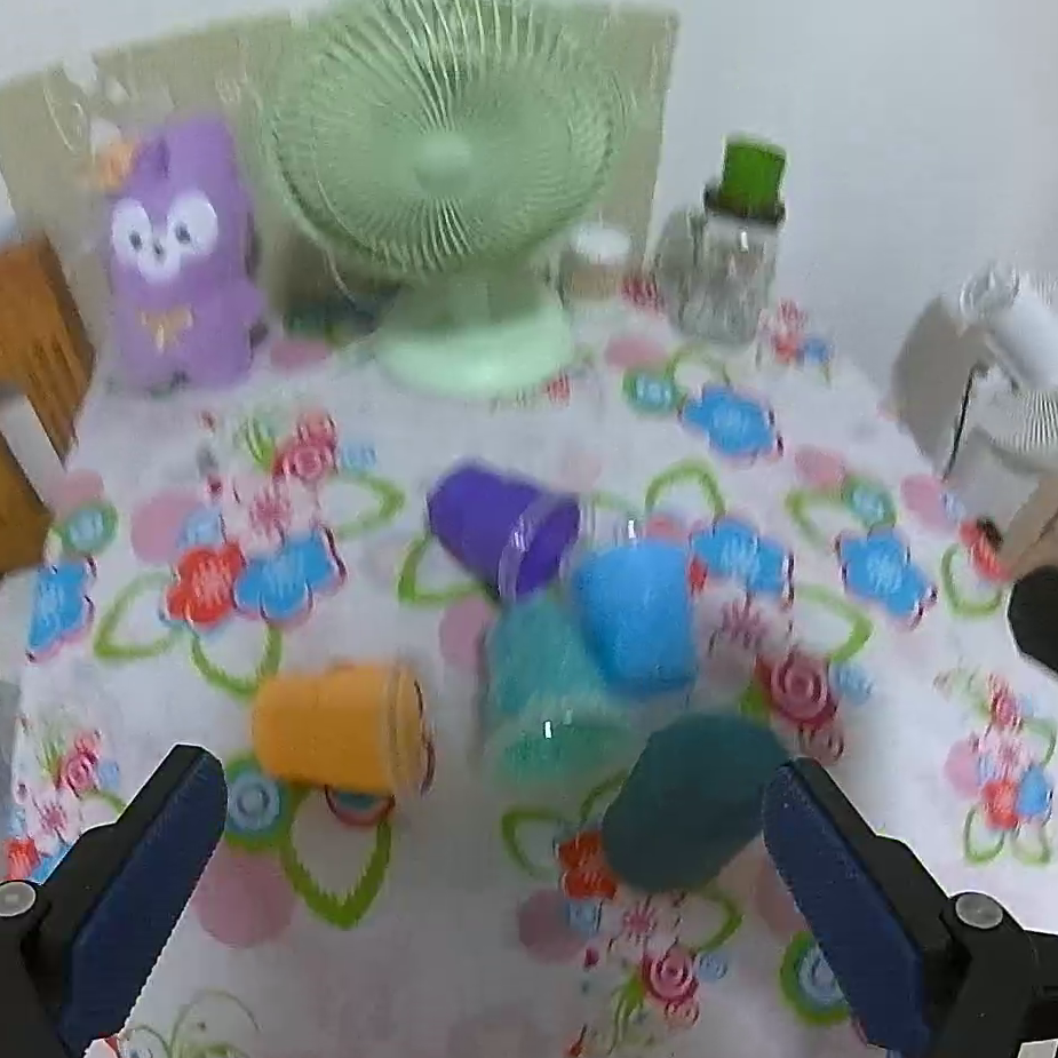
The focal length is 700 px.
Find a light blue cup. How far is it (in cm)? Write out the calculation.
Pixel: (530, 645)
Edges: (494, 625), (582, 781)
Apparent size = √((582 - 494)² + (781 - 625)²) = 179 px
True size ≈ 9.8 cm
Distance = focal length · true size / apparent size = 700 · 9.8 / 179 = 38.3 cm
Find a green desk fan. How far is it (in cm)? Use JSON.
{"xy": [440, 124], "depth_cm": 33.6}
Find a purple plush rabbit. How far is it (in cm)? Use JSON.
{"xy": [181, 221], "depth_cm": 46.5}
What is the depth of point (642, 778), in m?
0.260
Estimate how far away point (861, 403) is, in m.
0.570
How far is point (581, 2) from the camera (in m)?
0.453
